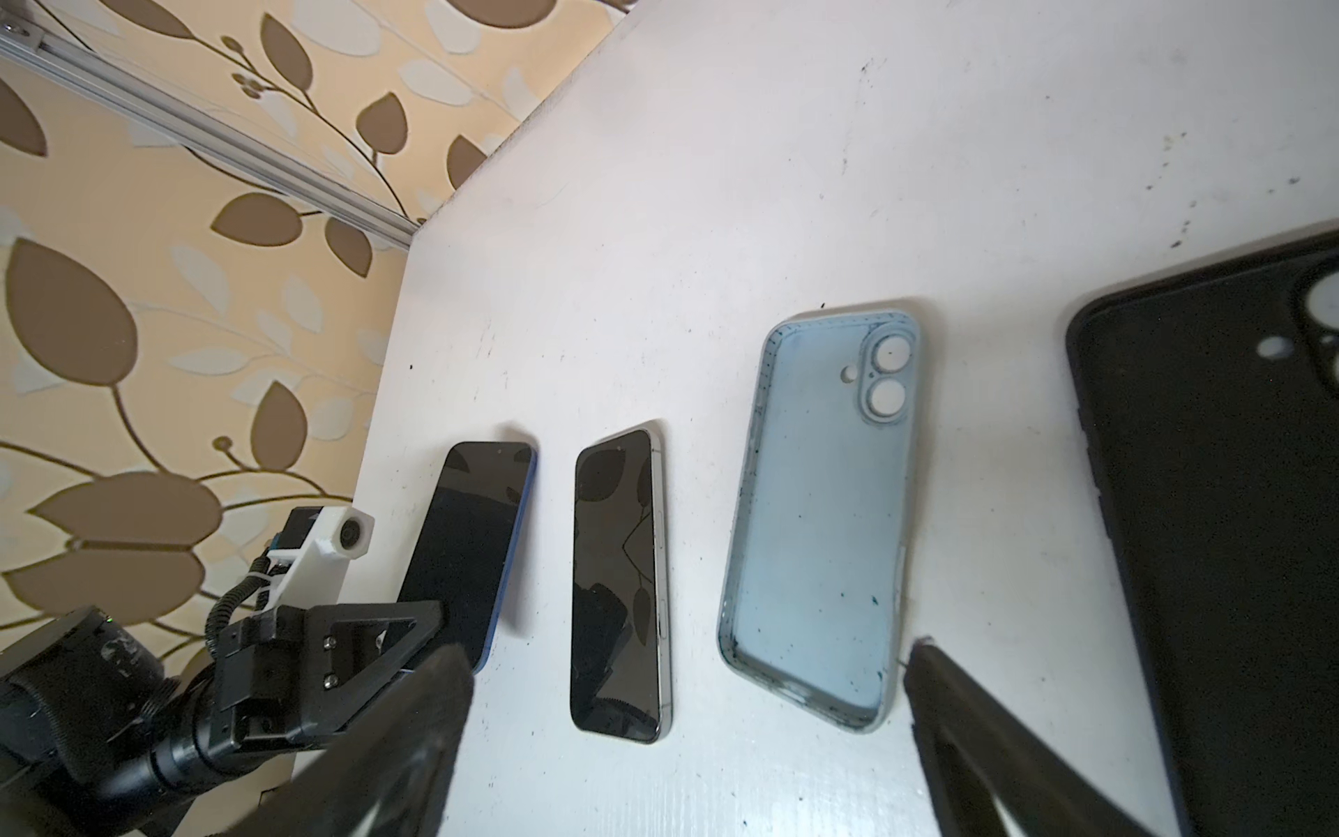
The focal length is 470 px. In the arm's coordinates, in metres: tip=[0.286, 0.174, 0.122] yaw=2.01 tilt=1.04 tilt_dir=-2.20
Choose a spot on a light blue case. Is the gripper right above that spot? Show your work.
Light blue case: at (811, 600)
Where the gripper would land: (875, 646)
Offset right in the picture ≈ -0.024 m
Offset up in the picture ≈ 0.016 m
Picture right, in the arm's axes = (cos(yaw), sin(yaw)) = (cos(2.01), sin(2.01)) = (-0.425, 0.905)
Picture up, in the arm's axes = (-sin(yaw), cos(yaw)) = (-0.905, -0.425)
Move = offset right · picture right + offset up · picture up = -0.024 · (-0.425, 0.905) + 0.016 · (-0.905, -0.425) = (-0.004, -0.029) m
New position = tip + move = (0.286, 0.174) + (-0.004, -0.029) = (0.282, 0.145) m
Length of the move = √((-0.004)² + (-0.029)²) = 0.029 m
Lined up (within 0.02 m)? 0.029 ≥ 0.02, so no
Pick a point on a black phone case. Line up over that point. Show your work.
Black phone case: at (1211, 425)
Where the gripper would land: (875, 646)
Offset right in the picture ≈ 0.104 m
Offset up in the picture ≈ 0.056 m
Picture right, in the arm's axes = (cos(yaw), sin(yaw)) = (cos(2.01), sin(2.01)) = (-0.425, 0.905)
Picture up, in the arm's axes = (-sin(yaw), cos(yaw)) = (-0.905, -0.425)
Move = offset right · picture right + offset up · picture up = 0.104 · (-0.425, 0.905) + 0.056 · (-0.905, -0.425) = (-0.095, 0.070) m
New position = tip + move = (0.286, 0.174) + (-0.095, 0.070) = (0.191, 0.244) m
Length of the move = √((-0.095)² + 0.070²) = 0.118 m
Lined up before the move (within 0.02 m)? 0.118 ≥ 0.02, so no
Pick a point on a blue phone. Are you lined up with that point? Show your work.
Blue phone: at (457, 570)
Where the gripper would land: (875, 646)
Offset right in the picture ≈ -0.274 m
Offset up in the picture ≈ 0.038 m
Picture right, in the arm's axes = (cos(yaw), sin(yaw)) = (cos(2.01), sin(2.01)) = (-0.425, 0.905)
Picture up, in the arm's axes = (-sin(yaw), cos(yaw)) = (-0.905, -0.425)
Move = offset right · picture right + offset up · picture up = -0.274 · (-0.425, 0.905) + 0.038 · (-0.905, -0.425) = (0.082, -0.264) m
New position = tip + move = (0.286, 0.174) + (0.082, -0.264) = (0.368, -0.090) m
Length of the move = √(0.082² + (-0.264)²) = 0.276 m
Lined up (within 0.02 m)? 0.276 ≥ 0.02, so no
